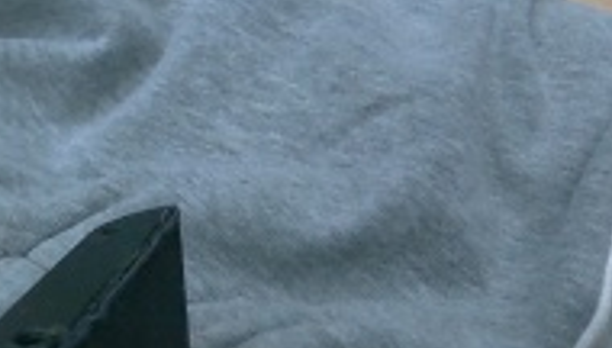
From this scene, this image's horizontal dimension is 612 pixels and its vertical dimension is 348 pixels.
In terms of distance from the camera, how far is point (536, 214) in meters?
0.132

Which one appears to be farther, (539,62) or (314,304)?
(539,62)

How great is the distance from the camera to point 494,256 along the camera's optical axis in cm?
13.1

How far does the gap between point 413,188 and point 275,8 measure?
0.190 feet

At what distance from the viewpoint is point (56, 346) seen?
0.063 metres

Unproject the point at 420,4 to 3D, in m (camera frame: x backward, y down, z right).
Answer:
(-0.165, -0.040, 0.027)

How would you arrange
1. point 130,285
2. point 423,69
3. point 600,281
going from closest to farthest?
1. point 130,285
2. point 600,281
3. point 423,69

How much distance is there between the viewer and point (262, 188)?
0.131 m

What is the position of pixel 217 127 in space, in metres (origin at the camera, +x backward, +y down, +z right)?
(-0.154, -0.010, -0.019)

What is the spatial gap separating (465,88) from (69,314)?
94 millimetres

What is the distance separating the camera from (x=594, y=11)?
0.531 feet

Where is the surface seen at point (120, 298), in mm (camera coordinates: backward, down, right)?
(-74, 13, -19)

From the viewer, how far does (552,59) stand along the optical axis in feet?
0.494

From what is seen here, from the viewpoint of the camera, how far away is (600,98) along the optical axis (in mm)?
142

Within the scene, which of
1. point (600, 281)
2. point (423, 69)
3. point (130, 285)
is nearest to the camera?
point (130, 285)

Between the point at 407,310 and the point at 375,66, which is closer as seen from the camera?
the point at 407,310

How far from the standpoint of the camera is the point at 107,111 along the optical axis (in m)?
0.162

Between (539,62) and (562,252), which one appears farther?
(539,62)

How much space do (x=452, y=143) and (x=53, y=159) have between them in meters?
0.084

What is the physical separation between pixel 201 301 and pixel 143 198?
22 millimetres

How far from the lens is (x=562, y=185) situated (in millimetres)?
132

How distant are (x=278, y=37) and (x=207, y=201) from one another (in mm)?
48
